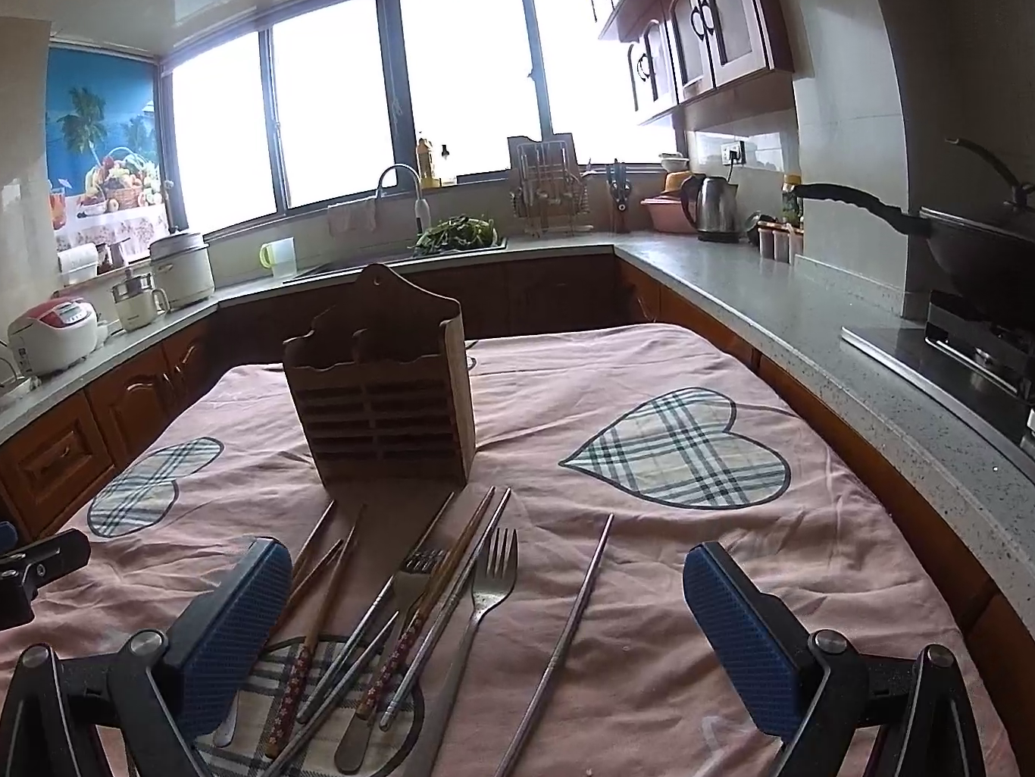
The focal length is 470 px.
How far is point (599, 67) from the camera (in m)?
1.705
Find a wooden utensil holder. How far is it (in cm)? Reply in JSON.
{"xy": [377, 377], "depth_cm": 36.0}
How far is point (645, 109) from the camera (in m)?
1.498
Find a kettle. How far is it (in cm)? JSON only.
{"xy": [718, 224], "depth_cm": 129.7}
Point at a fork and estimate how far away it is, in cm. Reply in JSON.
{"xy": [495, 576], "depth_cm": 28.8}
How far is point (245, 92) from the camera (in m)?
1.770
